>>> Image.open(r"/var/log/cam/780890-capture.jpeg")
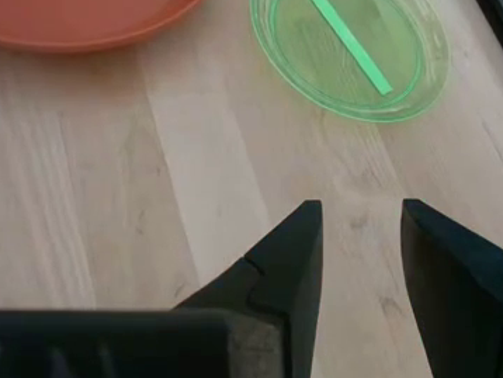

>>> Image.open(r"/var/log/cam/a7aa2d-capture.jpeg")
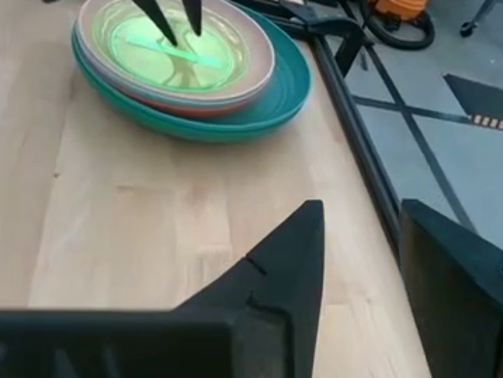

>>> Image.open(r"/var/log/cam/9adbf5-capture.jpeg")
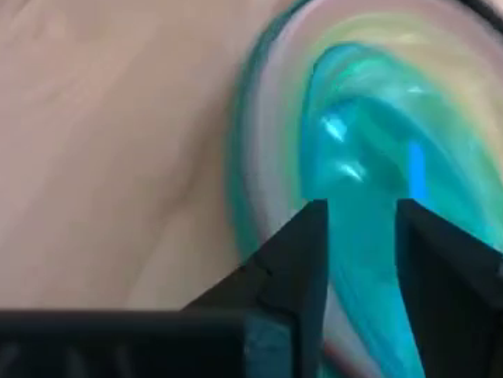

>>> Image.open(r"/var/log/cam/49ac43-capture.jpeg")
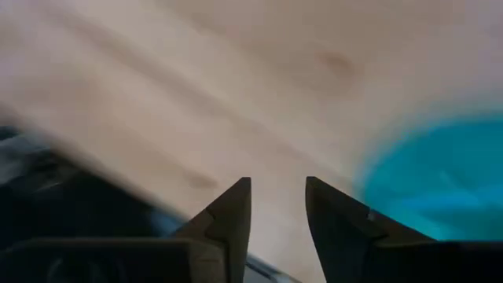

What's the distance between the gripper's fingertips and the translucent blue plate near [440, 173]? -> about 150 mm
